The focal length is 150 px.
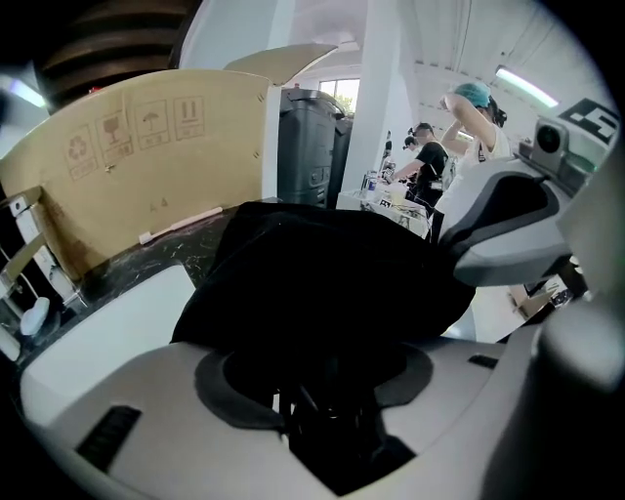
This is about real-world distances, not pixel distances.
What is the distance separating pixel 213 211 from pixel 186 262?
0.510 ft

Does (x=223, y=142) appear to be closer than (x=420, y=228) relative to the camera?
Yes

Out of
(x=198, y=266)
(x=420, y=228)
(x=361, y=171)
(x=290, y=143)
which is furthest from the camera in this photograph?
(x=361, y=171)

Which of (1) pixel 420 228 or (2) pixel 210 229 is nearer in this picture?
(2) pixel 210 229

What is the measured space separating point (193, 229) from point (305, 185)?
73.1 cm

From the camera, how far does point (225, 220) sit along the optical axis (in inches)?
10.53

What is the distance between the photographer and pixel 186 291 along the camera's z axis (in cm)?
14.3

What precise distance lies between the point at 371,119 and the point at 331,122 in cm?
31.6

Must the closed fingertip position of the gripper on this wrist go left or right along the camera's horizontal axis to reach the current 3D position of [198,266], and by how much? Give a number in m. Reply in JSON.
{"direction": "left", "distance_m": 0.157}

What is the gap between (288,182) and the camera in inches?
31.62

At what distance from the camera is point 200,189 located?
235mm

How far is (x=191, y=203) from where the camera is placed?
0.233 metres

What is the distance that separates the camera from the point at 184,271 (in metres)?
0.161

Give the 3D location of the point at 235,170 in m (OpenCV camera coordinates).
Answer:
(-0.168, -0.170, 0.274)

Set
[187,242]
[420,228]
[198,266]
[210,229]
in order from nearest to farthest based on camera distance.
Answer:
1. [198,266]
2. [187,242]
3. [210,229]
4. [420,228]

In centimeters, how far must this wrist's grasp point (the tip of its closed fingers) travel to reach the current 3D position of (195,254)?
19.6

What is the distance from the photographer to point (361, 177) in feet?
3.524

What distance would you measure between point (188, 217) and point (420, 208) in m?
1.096

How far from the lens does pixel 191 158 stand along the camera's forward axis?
18.9cm

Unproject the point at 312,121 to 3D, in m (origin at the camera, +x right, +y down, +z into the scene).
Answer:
(-0.011, -0.708, 0.667)

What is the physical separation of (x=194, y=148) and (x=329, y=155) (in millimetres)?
958

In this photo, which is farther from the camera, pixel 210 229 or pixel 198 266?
pixel 210 229

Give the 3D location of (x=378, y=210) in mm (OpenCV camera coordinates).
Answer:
(301, -182, 646)

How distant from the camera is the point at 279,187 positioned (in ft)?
2.716

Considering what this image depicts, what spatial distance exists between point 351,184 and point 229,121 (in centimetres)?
109.7

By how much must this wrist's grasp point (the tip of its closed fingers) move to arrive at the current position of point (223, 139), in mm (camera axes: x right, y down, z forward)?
(-177, -259, 102)
